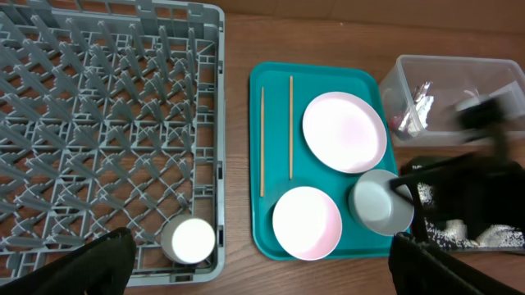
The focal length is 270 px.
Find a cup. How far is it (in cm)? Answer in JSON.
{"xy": [189, 233], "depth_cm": 34.8}
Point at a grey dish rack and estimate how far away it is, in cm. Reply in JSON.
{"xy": [113, 164], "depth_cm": 43.2}
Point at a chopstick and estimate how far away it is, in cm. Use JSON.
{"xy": [263, 115], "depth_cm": 55.3}
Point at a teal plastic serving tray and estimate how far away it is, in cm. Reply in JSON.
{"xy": [317, 80], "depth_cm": 61.3}
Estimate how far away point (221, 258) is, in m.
0.35
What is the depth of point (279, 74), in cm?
60.0
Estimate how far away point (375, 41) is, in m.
0.70
